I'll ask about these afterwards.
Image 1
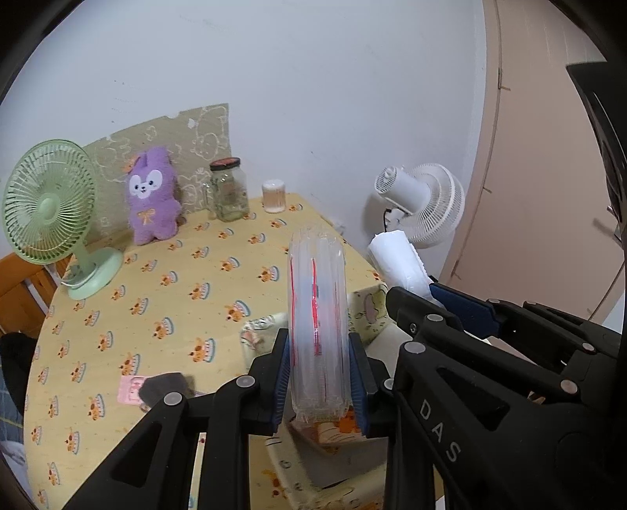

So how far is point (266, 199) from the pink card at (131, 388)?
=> The segment joining point (266, 199) and the pink card at (131, 388) has a length of 18.9 in.
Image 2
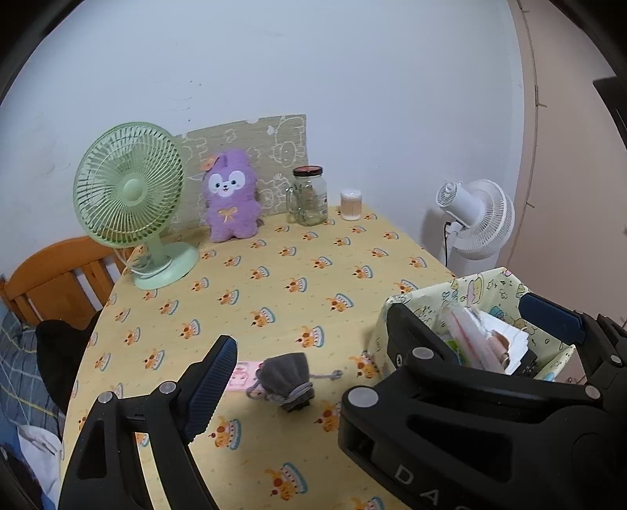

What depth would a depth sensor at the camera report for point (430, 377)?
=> From the viewpoint of this photo, point (430, 377) is 2.4 in away.
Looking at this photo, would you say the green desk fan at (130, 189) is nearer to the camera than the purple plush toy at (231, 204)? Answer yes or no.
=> yes
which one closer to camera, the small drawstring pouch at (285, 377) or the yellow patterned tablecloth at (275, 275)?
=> In this photo, of the small drawstring pouch at (285, 377) and the yellow patterned tablecloth at (275, 275), the one closer to the camera is the small drawstring pouch.
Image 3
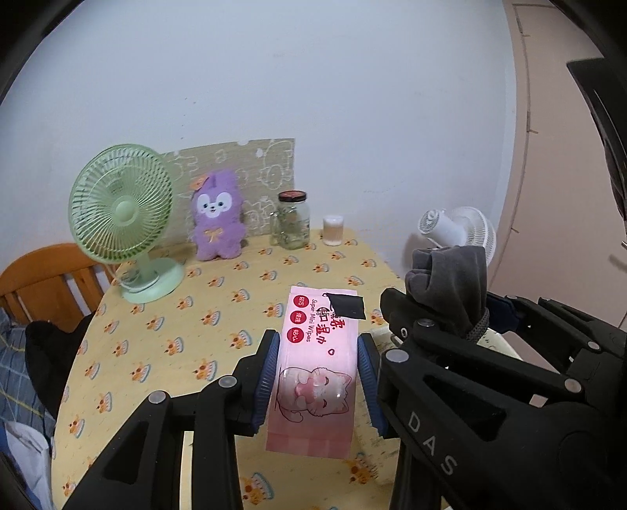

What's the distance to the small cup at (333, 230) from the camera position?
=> The small cup at (333, 230) appears at a camera distance of 24.5 in.
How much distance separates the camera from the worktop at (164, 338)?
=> In this image, the depth of the worktop at (164, 338) is roughly 13.7 in.
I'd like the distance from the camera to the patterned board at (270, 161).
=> The range from the camera to the patterned board at (270, 161) is 23.2 in.
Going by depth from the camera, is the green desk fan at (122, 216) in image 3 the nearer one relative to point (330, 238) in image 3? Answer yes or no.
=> yes
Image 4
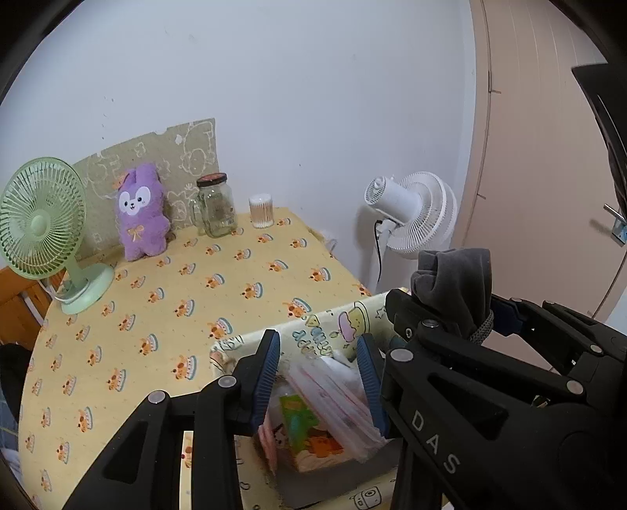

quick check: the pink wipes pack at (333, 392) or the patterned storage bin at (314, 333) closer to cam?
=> Checking the pink wipes pack at (333, 392) against the patterned storage bin at (314, 333), the one with less depth is the pink wipes pack.
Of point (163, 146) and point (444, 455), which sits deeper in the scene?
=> Of point (163, 146) and point (444, 455), the more distant from the viewpoint is point (163, 146).
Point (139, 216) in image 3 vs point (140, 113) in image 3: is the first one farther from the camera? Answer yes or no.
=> no
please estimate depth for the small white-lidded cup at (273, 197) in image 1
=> Relative to the camera, the small white-lidded cup at (273, 197) in image 1 sits at a depth of 21.3 in.
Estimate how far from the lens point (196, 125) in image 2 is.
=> Relative to the camera, point (196, 125) in image 2 sits at a depth of 18.3 in.
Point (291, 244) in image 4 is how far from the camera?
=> Judging by eye, point (291, 244) in image 4 is 19.4 in from the camera.
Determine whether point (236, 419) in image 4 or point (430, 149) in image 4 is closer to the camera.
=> In the depth comparison of point (236, 419) in image 4 and point (430, 149) in image 4, the closer one is point (236, 419) in image 4.
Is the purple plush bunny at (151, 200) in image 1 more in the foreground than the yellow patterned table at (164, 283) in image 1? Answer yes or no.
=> no
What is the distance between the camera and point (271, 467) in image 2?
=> The estimated depth of point (271, 467) in image 2 from the camera is 6.8 in.
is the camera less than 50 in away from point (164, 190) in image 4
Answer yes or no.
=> yes
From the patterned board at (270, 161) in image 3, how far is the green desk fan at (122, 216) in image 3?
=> The patterned board at (270, 161) in image 3 and the green desk fan at (122, 216) in image 3 are 16.3 in apart.
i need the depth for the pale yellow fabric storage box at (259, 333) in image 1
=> The estimated depth of the pale yellow fabric storage box at (259, 333) in image 1 from the camera is 7.5 in.
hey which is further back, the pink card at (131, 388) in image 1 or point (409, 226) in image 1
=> Comparing point (409, 226) in image 1 and the pink card at (131, 388) in image 1, the more distant object is point (409, 226) in image 1.
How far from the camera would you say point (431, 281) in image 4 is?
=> The camera sees point (431, 281) in image 4 at a depth of 3.8 in.
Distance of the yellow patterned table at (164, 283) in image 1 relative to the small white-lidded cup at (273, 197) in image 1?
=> Straight-line distance, the small white-lidded cup at (273, 197) in image 1 to the yellow patterned table at (164, 283) in image 1: 12.3 in.
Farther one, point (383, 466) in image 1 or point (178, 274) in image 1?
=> Out of point (383, 466) in image 1 and point (178, 274) in image 1, the one further from the camera is point (178, 274) in image 1.
